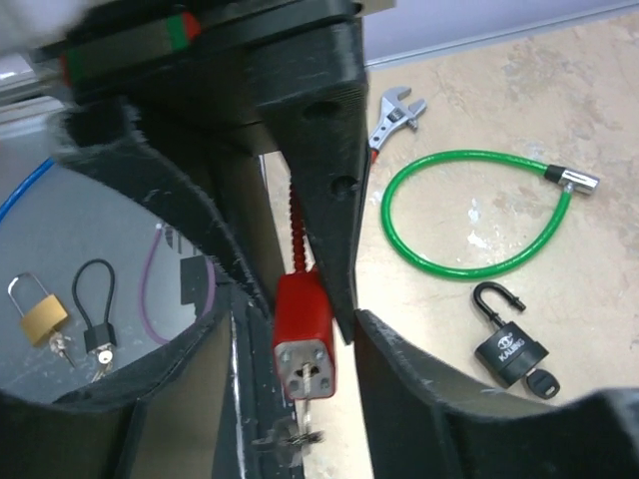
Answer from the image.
Of the spot at pixel (x=478, y=287) and the spot at pixel (x=224, y=244), which sits deeper in the scene?
the spot at pixel (x=478, y=287)
Of the spot at pixel (x=443, y=332) and the spot at pixel (x=77, y=119), which sits deeper in the scene?
the spot at pixel (x=443, y=332)
Of the spot at pixel (x=490, y=64) and the spot at pixel (x=233, y=309), which sits deeper in the scene?
the spot at pixel (x=490, y=64)
How far away does the spot at pixel (x=111, y=250) sit from the point where this was shot? A rough figure will do.
23in
How far would I have to move to get from the spot at pixel (x=111, y=250) to the spot at pixel (x=77, y=119) in a straight line? A rough figure will do.
22in
Can you estimate how far the spot at pixel (x=233, y=309) is from the spot at pixel (x=443, y=332)? A rough figure will do.
10in
